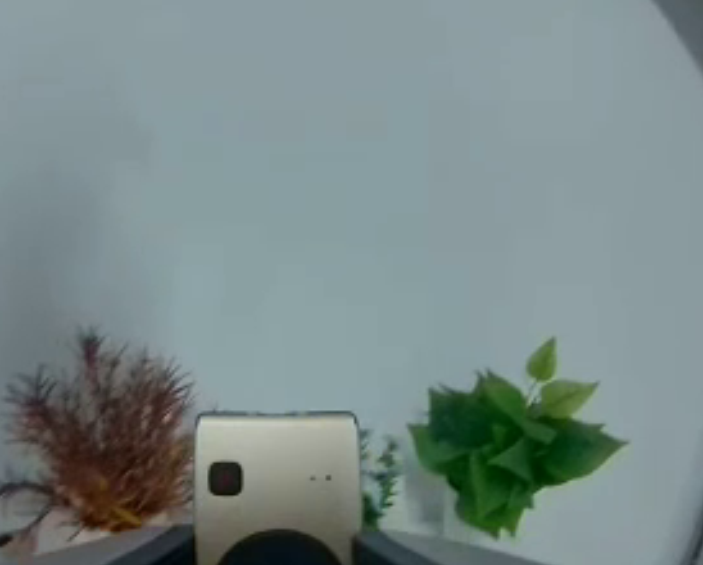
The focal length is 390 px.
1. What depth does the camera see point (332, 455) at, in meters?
Approximately 0.100 m.
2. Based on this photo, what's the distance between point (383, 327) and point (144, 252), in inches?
The distance is about 13.0 in.
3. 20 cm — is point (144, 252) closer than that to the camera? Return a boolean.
False
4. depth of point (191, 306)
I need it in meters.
Close to 0.467 m.
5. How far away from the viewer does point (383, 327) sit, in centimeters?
I'd estimate 53.2 cm.
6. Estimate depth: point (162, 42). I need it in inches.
The depth is 18.1 in.
